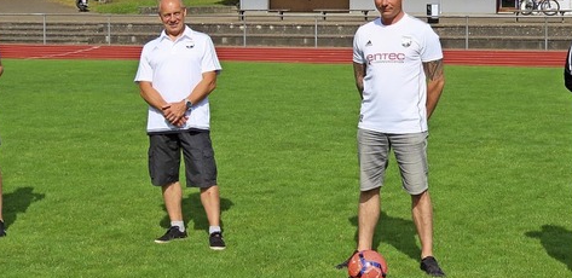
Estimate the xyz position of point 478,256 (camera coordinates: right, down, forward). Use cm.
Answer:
(138, 85, 826)

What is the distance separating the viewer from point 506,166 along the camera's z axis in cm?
1242

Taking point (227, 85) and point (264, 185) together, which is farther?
point (227, 85)

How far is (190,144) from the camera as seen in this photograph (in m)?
8.52

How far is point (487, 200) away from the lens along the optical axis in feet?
34.4

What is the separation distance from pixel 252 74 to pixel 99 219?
1611 cm

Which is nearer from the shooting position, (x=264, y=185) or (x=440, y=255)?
(x=440, y=255)

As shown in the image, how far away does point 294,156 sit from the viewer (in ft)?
43.3

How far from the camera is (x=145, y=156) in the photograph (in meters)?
13.4

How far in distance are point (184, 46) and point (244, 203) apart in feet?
7.99

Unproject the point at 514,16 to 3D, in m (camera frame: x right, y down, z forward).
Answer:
(7.93, -4.26, 39.69)

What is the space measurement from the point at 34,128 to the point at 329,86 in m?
7.80

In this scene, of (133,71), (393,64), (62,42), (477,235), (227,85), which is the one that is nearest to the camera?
(393,64)

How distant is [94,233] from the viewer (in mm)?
9149

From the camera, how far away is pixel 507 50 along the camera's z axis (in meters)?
33.5

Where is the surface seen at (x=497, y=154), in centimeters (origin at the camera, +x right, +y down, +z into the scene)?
(245, 18, 1327)

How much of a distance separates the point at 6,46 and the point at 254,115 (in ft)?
69.5

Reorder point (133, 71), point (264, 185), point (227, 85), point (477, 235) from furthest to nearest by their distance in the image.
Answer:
point (133, 71), point (227, 85), point (264, 185), point (477, 235)

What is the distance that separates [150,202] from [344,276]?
10.7 feet

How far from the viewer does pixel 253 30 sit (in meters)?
37.9

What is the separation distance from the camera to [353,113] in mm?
17754

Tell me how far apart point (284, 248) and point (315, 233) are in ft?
1.89

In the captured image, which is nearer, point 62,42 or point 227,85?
point 227,85
